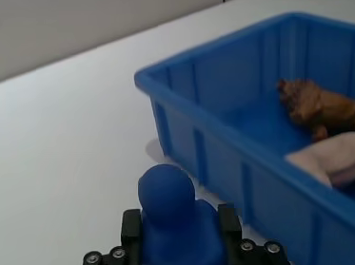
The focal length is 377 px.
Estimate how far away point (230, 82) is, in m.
0.327
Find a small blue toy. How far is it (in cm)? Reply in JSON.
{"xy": [178, 228], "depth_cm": 16.2}
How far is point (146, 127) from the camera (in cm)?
34.7
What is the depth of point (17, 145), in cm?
34.9
